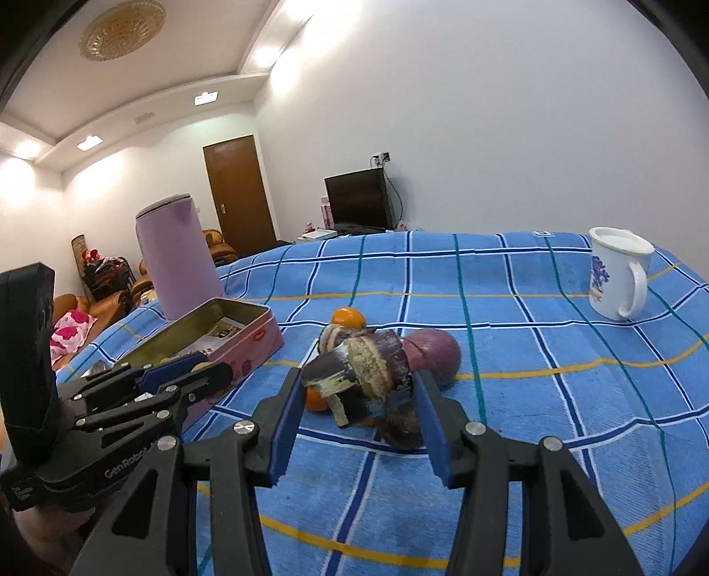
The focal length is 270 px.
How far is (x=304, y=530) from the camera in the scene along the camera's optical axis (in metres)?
0.118

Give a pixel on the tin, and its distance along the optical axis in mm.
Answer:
(248, 349), 271 mm

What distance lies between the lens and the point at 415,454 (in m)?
0.159

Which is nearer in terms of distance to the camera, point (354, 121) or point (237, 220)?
point (354, 121)

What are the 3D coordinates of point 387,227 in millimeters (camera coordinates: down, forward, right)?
(-540, 1832, 205)

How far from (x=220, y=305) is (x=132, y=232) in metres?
4.317

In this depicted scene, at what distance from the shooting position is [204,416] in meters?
0.222

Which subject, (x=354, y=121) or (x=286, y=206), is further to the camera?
(x=286, y=206)

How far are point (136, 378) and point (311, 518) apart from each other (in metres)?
0.148

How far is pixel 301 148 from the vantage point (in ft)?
8.646

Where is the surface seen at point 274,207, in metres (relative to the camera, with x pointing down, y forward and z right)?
(-1.603, 4.101, -1.364)

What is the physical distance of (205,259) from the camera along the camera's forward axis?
1.464ft

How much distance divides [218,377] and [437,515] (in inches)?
6.18

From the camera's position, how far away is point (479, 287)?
0.355 m

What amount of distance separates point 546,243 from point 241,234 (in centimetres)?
446.6

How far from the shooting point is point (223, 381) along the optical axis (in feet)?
0.511

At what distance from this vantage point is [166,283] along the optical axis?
398 mm

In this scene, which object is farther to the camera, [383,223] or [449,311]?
[383,223]
